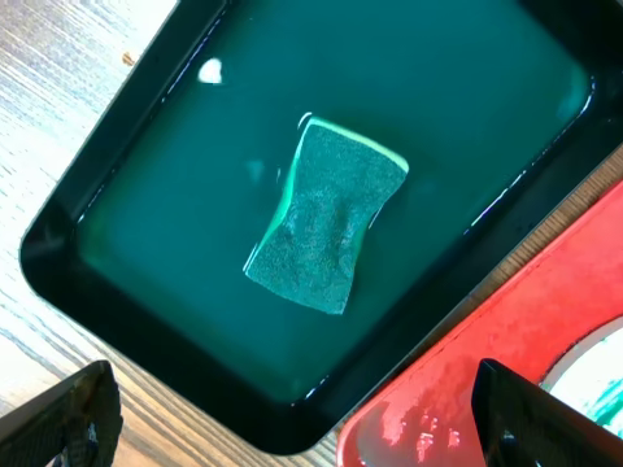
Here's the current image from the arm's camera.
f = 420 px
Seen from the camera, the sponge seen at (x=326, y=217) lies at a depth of 21 centimeters.
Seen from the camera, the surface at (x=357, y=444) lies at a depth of 27 centimeters.
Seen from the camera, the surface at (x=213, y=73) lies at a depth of 22 centimeters.
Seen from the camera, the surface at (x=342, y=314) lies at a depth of 25 centimeters.
